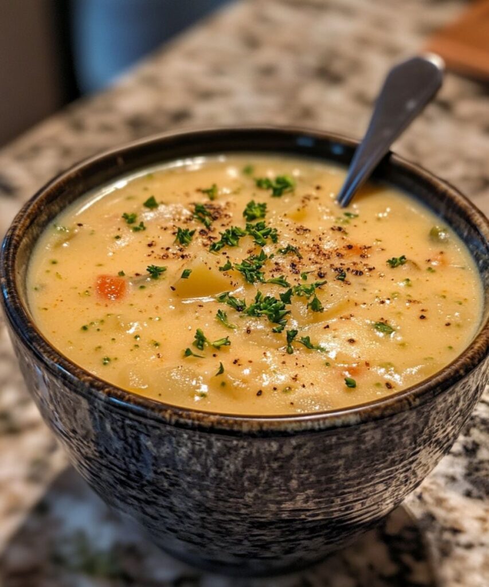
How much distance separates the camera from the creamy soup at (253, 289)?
Roughly 0.360 m.
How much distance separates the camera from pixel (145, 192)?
Roughly 0.415 m.
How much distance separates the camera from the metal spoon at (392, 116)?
Roughly 0.428 m.
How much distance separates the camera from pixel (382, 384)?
Roughly 0.325 m.
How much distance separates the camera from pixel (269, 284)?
Roughly 0.363 m.
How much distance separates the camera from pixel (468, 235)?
Roughly 0.374 m.
